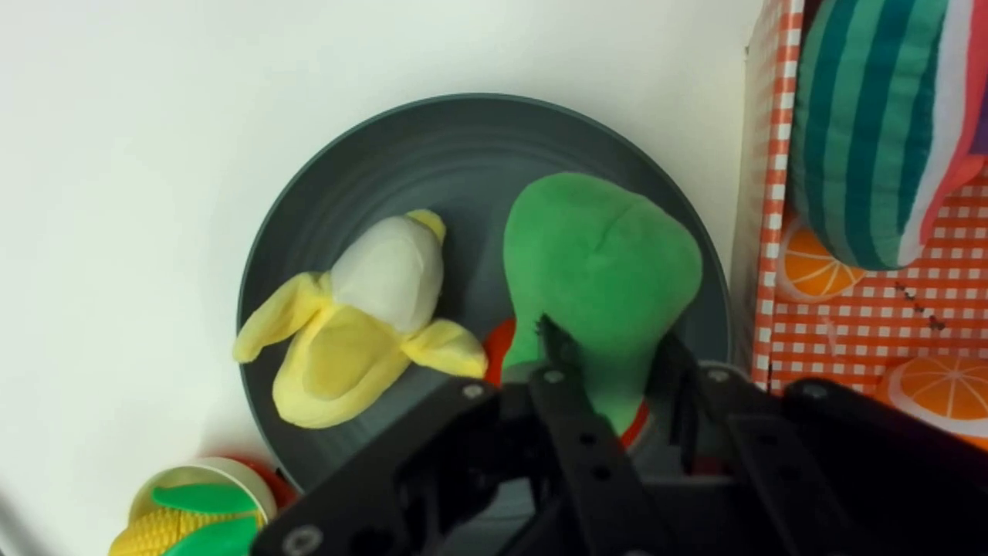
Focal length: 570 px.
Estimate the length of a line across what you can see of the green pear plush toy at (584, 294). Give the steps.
Real size ≈ 5.2 cm
Endpoints: (502, 256), (665, 332)
Size in pixels = √((665 - 502)² + (332 - 256)²) = 180 px
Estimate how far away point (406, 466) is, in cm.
9.7
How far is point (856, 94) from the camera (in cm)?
18.8
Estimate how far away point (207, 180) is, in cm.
32.2
